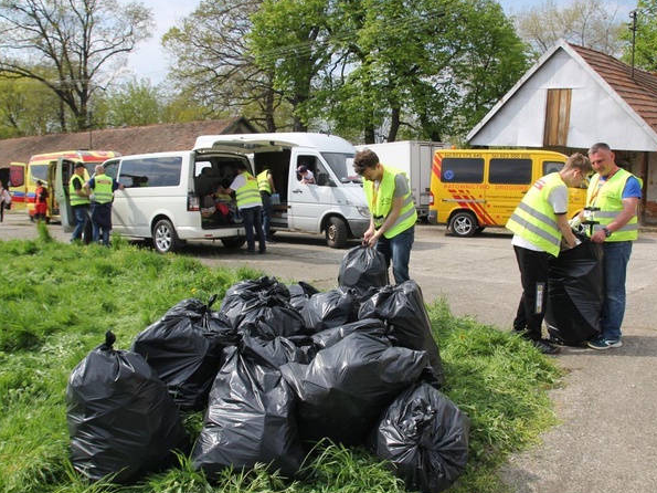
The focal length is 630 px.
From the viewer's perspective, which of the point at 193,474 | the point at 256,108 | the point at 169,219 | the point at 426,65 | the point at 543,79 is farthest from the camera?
the point at 256,108

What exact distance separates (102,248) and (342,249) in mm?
4938

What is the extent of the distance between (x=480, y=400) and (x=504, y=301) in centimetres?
359

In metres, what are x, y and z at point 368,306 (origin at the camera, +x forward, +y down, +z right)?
(4.03, 0.38, 0.25)

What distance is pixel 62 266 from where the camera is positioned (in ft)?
26.8

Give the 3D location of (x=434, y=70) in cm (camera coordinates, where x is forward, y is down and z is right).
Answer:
(2832, -787, 474)

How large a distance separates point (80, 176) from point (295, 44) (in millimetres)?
21589

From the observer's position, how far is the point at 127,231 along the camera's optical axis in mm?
12380

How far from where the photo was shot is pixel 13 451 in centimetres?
307

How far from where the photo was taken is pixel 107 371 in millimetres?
2938

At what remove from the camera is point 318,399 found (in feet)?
9.93

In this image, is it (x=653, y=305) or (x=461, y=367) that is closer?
(x=461, y=367)

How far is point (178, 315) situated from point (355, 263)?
1825 millimetres

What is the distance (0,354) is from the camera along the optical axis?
467 centimetres

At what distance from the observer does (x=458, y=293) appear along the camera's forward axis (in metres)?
7.83

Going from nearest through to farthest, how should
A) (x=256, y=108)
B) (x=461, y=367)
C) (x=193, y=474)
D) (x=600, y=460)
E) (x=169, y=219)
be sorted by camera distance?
(x=193, y=474), (x=600, y=460), (x=461, y=367), (x=169, y=219), (x=256, y=108)

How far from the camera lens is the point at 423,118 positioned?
2934 cm

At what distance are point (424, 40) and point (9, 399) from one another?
2664 cm

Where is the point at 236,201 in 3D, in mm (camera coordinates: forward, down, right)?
(11664, -818, -1675)

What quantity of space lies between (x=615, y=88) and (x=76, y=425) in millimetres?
19998

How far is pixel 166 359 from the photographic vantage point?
356 cm

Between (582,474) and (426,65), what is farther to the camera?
(426,65)

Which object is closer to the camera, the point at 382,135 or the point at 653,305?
the point at 653,305
